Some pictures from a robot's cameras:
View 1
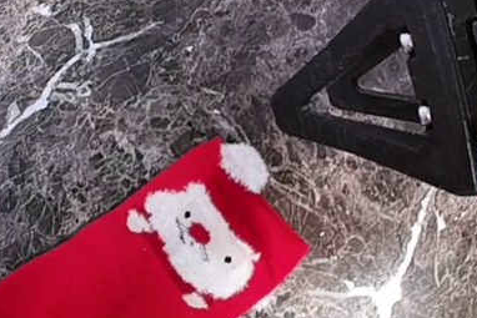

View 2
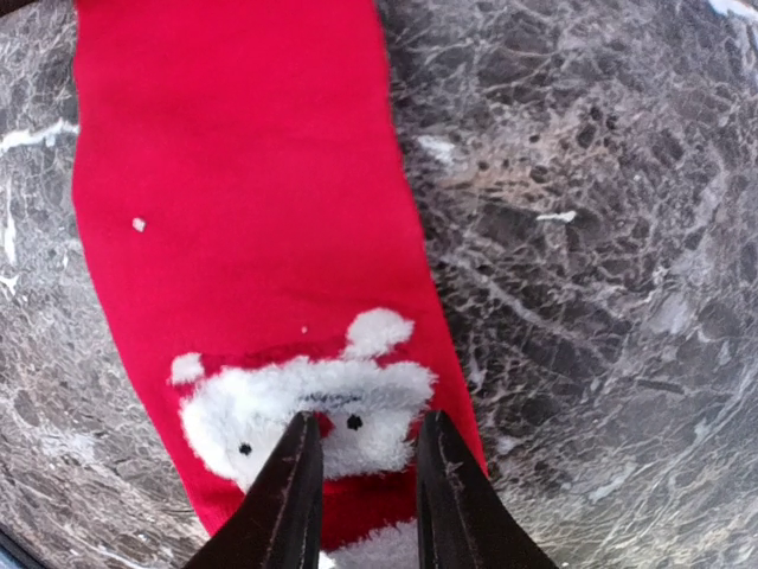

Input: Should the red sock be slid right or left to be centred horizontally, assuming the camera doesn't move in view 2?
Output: right
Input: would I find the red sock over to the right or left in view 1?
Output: left
